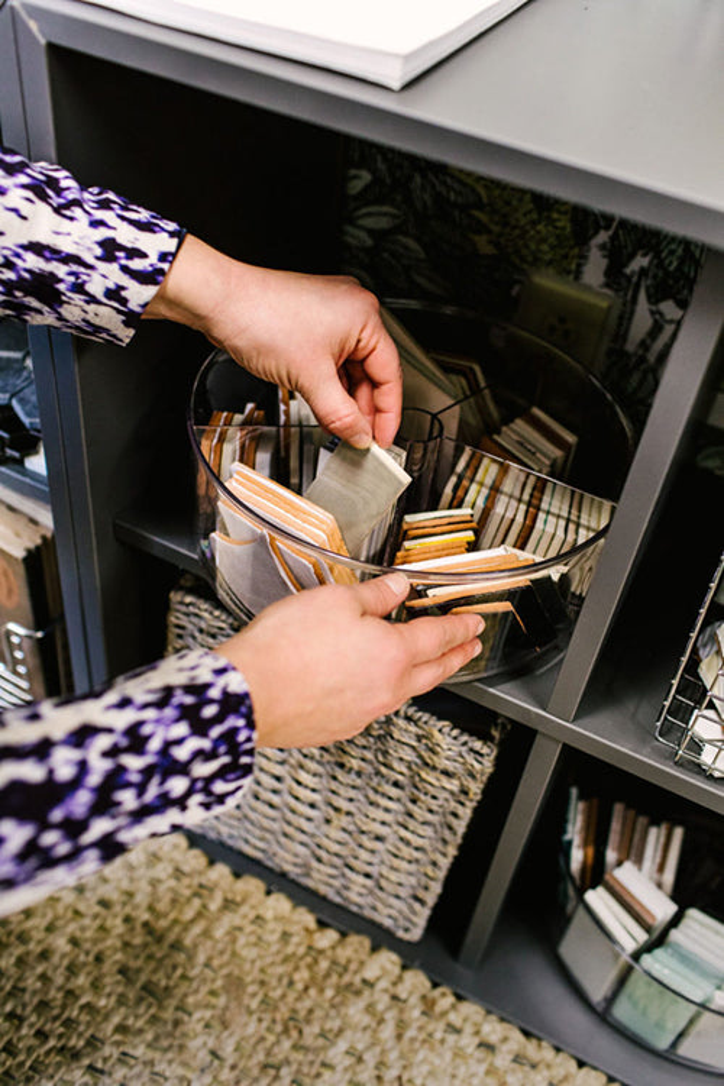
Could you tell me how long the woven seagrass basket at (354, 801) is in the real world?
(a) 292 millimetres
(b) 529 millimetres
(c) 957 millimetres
a
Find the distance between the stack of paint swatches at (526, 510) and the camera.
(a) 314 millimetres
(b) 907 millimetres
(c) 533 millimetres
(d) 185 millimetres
b
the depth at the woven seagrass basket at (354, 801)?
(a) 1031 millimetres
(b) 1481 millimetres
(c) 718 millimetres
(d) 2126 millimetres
a
